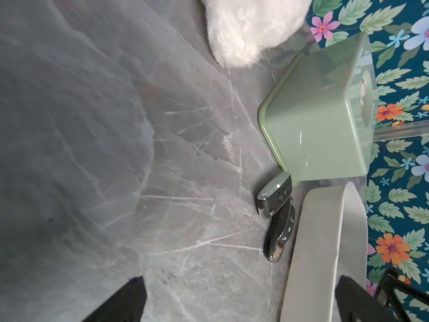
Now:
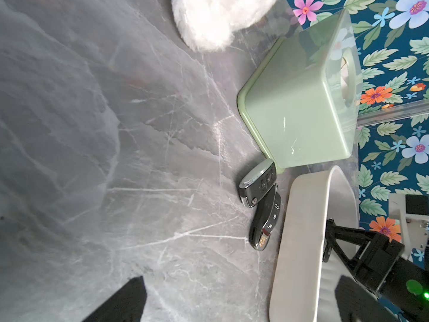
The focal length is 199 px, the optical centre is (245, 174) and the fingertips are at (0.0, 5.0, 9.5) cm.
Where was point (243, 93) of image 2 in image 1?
[264, 107]
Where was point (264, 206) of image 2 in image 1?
[280, 218]
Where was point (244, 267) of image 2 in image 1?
[258, 278]
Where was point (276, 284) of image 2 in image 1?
[287, 297]
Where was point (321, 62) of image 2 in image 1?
[344, 83]
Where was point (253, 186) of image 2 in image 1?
[270, 198]
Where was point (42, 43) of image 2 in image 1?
[94, 58]
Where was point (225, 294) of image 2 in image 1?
[240, 305]
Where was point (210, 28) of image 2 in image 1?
[240, 47]
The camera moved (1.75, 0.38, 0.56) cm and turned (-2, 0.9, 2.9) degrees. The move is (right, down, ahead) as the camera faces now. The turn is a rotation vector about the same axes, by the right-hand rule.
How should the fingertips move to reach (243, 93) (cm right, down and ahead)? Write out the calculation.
In image 1: (264, 107)
Lens distortion: small
Without the rotation = (264, 107) rotated by (2, -0.9, -2.9) degrees = (257, 98)
Shift in x = 257 − 243 = 14 px
Pixels from centre = 257 − 245 = 12 px
Depth = (focal length × move right − pixels from centre × move ahead) / shift = (199 × 1.75 − 12 × 0.56) / 14 = (348.25 − 6.72) / 14 = 341.53 / 14 = 24.4 cm
Right of the camera ≈ -0.2 cm
Down from the camera ≈ -9.2 cm
Offset = (right, down, depth) − fingertips = (-0.2, -9.2, 24.4) − (0.0, 5.0, 9.5) = (-0.2, -14.2, 14.9) cm
Between the fingers? no
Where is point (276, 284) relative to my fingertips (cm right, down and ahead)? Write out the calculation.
In image 1: (287, 297)
Lens distortion: small
Without the rotation = (287, 297) rotated by (2, -0.9, -2.9) degrees = (289, 285)
Shift in x = 289 − 276 = 13 px
Pixels from centre = 289 − 245 = 44 px
Depth = (focal length × move right − pixels from centre × move ahead) / shift = (199 × 1.75 − 44 × 0.56) / 13 = (348.25 − 24.64) / 13 = 323.61 / 13 = 24.9 cm
Right of the camera ≈ 3.9 cm
Down from the camera ≈ 13.0 cm
Offset = (right, down, depth) − fingertips = (3.9, 13.0, 24.9) − (0.0, 5.0, 9.5) = (3.9, 8.0, 15.4) cm
Between the fingers? no
